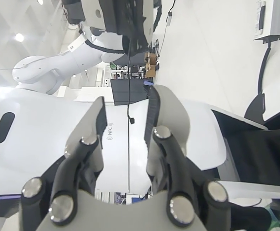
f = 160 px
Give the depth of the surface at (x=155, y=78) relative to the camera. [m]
4.638 metres, roughly.
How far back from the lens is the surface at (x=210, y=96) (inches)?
Close to 73.1 inches.
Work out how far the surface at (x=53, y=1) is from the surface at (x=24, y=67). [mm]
It's about 6813 millimetres.
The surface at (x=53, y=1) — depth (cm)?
The camera is 509.8 centimetres from the surface at (x=53, y=1).
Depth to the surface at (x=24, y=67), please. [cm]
Roughly 44.0 centimetres from the viewpoint.
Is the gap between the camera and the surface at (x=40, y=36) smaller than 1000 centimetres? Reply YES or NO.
YES
